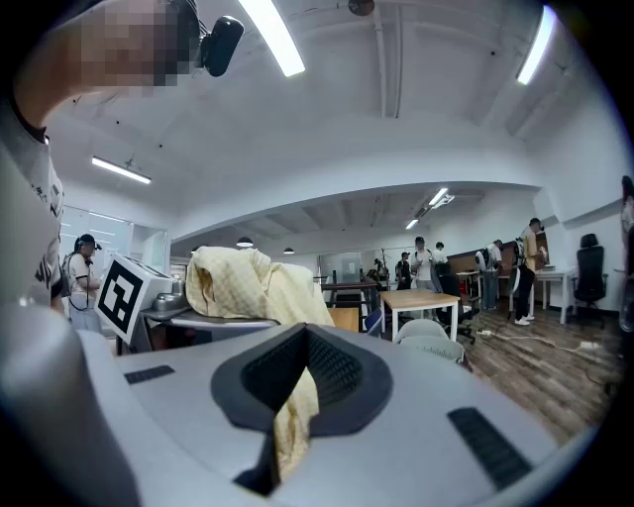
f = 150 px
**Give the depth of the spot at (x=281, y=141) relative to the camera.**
210 cm.

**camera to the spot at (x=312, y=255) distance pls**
606 cm.

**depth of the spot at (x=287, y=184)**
200 cm.

